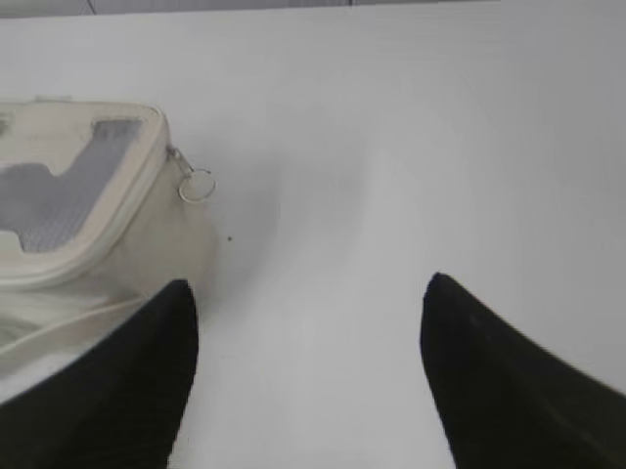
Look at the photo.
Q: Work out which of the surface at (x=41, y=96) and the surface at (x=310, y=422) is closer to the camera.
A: The surface at (x=310, y=422).
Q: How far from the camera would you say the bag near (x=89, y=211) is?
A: Around 11.2 inches.
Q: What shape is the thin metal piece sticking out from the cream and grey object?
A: It ends in a round ring.
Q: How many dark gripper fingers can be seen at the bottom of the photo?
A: There are two dark gripper fingers.
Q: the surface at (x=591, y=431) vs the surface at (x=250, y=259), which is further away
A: The surface at (x=250, y=259).
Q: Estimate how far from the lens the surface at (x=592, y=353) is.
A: Around 13.5 inches.
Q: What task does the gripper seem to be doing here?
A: Probably opening or closing a zipped pouch
